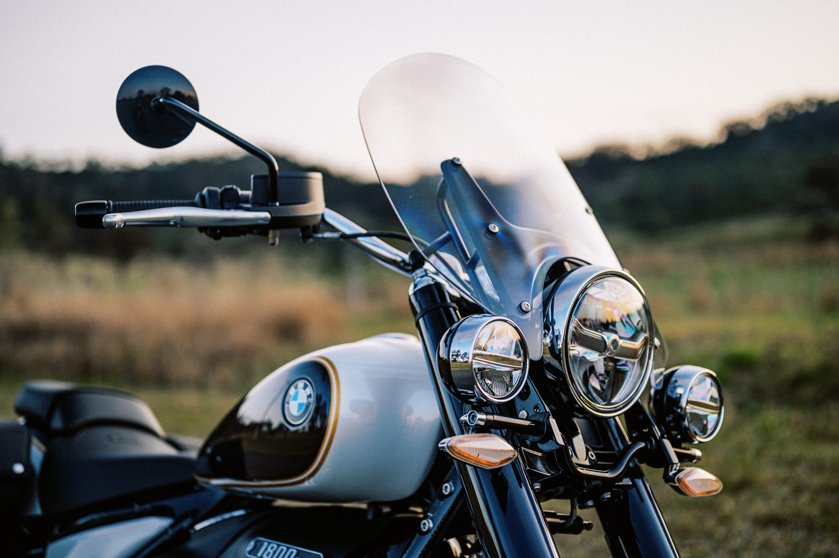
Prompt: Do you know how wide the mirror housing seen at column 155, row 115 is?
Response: 0.11 metres

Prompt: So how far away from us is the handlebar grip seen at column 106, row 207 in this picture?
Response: 1.21 metres

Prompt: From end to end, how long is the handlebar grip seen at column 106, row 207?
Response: 0.16 metres

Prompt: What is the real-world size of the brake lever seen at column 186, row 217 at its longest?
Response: 0.22 metres

